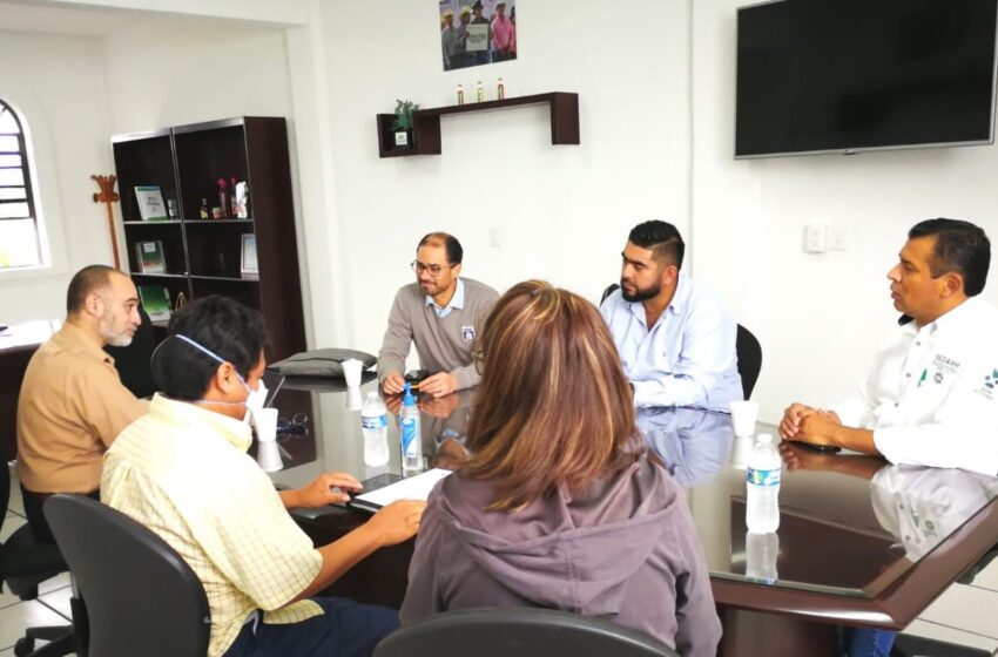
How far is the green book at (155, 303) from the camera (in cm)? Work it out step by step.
Opposite edges: (155, 285), (154, 322)
Real span ~ 28.7 cm
Span in the image = sqrt((155 - 154)**2 + (322 - 285)**2) = 37 px
Focal length ~ 820 px
Depth = focal length * real span / span in the image = 820 * 28.7 / 37 = 636.1 cm
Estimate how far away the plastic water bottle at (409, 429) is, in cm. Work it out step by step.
Opposite edges: (407, 381), (413, 474)
Real span ~ 22.5 cm
Span in the image = sqrt((413 - 407)**2 + (474 - 381)**2) = 93 px
Depth = focal length * real span / span in the image = 820 * 22.5 / 93 = 198.4 cm
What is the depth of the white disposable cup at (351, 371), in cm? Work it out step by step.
Opposite edges: (352, 357), (352, 388)
Real span ~ 10.7 cm
Span in the image = 388 - 357 = 31 px
Depth = focal length * real span / span in the image = 820 * 10.7 / 31 = 283.0 cm
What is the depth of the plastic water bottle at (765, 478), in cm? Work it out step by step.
Opposite edges: (764, 433), (763, 534)
Real span ~ 18.7 cm
Span in the image = sqrt((764 - 763)**2 + (534 - 433)**2) = 101 px
Depth = focal length * real span / span in the image = 820 * 18.7 / 101 = 151.8 cm
